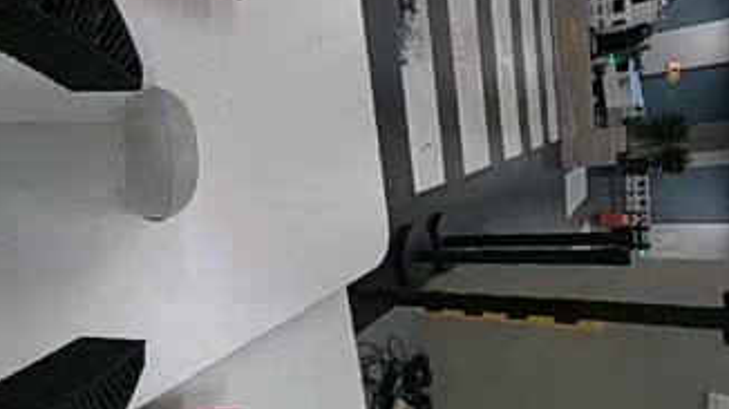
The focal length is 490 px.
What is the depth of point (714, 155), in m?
11.356
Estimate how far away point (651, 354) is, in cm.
179.2
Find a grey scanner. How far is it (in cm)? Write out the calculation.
Location: (159, 137)
Opposite edges: (161, 90), (161, 220)
Size in pixels = 220 - 90 = 130 px
Real size ≈ 6.5 cm
Distance from the camera = focal length · real size / size in pixels = 490 · 6.5 / 130 = 24.5 cm
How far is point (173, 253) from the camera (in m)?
0.311
